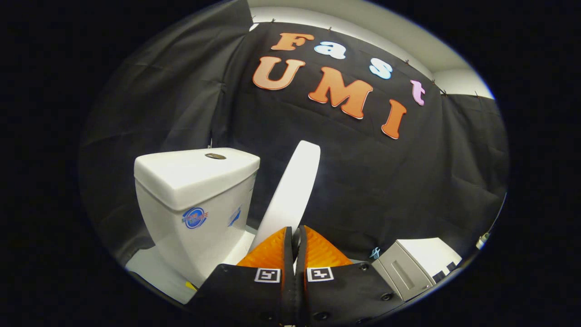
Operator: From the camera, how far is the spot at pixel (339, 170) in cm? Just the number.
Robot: 102.0
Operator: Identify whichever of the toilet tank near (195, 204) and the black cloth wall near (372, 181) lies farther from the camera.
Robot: black cloth wall
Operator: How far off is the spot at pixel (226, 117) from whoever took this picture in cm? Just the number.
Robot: 106.5
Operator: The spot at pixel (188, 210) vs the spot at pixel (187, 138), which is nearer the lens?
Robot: spot at pixel (188, 210)
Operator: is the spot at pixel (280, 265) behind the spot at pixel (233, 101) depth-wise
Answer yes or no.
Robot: No
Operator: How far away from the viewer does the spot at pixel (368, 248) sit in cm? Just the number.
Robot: 110.5
